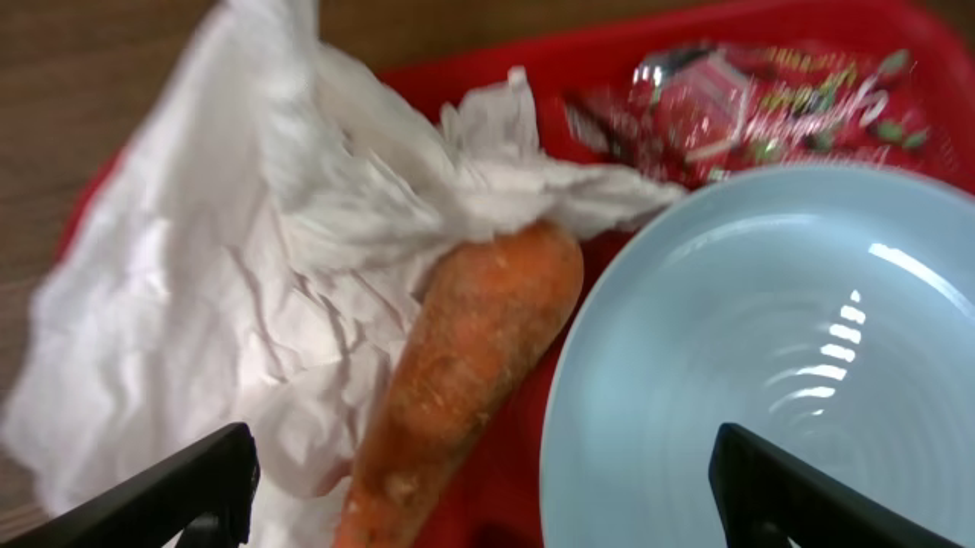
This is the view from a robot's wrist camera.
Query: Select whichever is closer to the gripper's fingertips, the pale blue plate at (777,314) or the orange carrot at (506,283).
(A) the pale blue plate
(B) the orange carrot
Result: B
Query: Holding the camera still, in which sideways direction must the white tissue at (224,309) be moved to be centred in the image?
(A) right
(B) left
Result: A
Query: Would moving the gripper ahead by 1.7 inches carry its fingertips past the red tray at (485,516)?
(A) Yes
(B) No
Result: A
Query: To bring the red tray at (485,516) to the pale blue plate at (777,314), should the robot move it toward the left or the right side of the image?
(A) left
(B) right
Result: B
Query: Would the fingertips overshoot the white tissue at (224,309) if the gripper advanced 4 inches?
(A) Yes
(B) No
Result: A
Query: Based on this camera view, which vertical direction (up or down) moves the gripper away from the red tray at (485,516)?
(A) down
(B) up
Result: B
